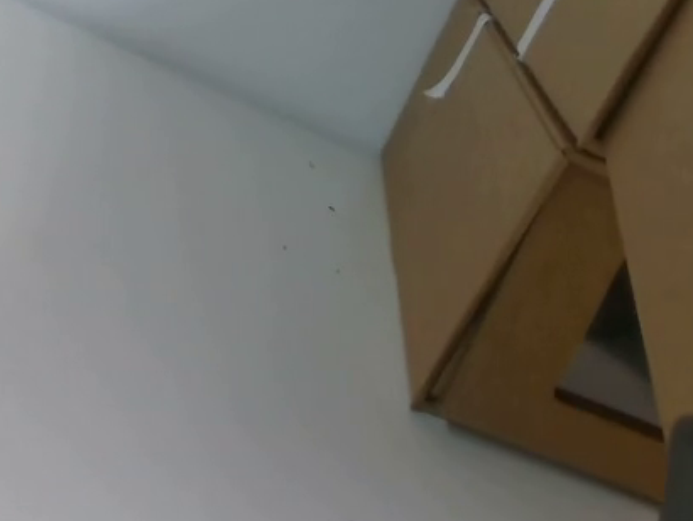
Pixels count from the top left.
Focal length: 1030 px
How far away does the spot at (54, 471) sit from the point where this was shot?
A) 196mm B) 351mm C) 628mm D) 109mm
B)
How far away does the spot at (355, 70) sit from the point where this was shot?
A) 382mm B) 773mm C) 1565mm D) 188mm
B)
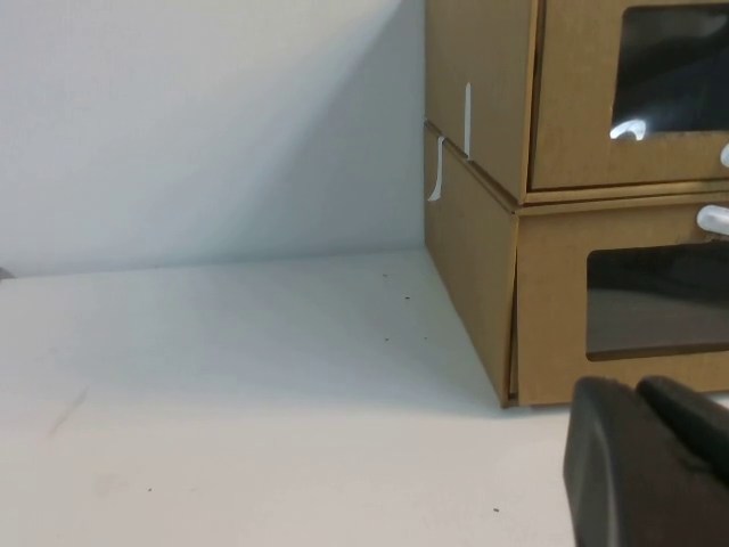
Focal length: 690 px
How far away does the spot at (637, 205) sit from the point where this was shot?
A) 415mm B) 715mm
A)
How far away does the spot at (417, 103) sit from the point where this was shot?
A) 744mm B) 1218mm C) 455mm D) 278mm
A)
